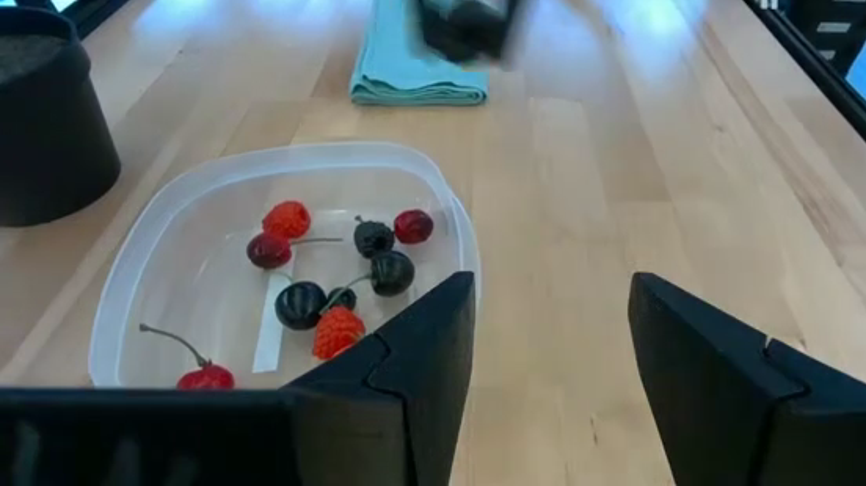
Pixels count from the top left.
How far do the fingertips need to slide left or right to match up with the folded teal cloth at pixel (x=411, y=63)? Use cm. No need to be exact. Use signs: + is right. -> -9
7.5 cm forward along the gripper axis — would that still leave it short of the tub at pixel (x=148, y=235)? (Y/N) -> Y.
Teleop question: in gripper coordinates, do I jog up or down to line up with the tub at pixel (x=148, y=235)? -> down
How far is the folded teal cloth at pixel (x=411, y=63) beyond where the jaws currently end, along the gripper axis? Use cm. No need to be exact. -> 37
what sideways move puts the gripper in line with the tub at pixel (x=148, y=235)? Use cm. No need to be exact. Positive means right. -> -19
